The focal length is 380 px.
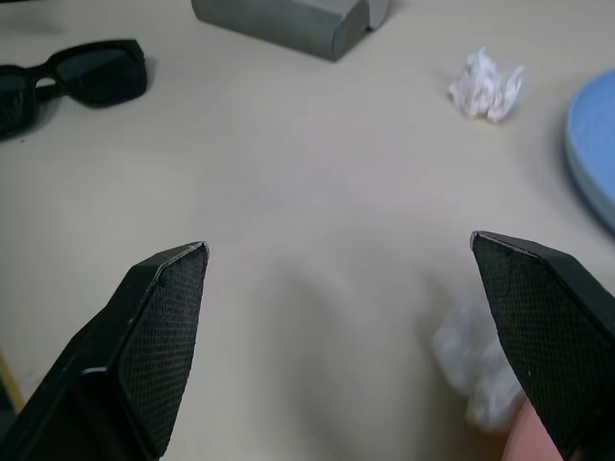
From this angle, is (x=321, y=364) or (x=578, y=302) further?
(x=321, y=364)

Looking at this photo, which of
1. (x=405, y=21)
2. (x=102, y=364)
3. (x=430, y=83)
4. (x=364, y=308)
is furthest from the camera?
(x=405, y=21)

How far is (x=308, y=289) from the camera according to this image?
17.3 centimetres

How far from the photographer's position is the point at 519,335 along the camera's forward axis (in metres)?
0.080

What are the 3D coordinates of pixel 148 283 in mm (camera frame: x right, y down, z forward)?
(-29, 10, 68)

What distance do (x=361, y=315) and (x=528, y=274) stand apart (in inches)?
3.77

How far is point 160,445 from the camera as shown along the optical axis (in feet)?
0.217

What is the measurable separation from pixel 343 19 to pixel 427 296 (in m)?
0.227

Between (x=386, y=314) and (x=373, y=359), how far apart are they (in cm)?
2.1

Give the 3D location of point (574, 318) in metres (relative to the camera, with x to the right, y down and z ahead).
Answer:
(0.046, 0.015, 0.063)

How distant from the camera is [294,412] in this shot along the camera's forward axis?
141 mm

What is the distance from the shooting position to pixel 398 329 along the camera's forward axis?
0.526 ft

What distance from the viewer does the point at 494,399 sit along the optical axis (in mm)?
138

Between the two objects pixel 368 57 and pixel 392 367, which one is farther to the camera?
pixel 368 57

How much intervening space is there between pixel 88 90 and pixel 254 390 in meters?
0.241

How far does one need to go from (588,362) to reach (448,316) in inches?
4.08

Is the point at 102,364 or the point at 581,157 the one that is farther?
the point at 581,157

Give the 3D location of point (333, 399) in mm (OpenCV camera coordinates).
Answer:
(11, 66, 144)

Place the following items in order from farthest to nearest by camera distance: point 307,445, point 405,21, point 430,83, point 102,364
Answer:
point 405,21, point 430,83, point 307,445, point 102,364

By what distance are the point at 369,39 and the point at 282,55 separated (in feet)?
0.255

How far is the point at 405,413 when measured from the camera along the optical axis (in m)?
0.140

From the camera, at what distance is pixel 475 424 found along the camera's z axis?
0.134 metres

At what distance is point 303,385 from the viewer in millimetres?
147
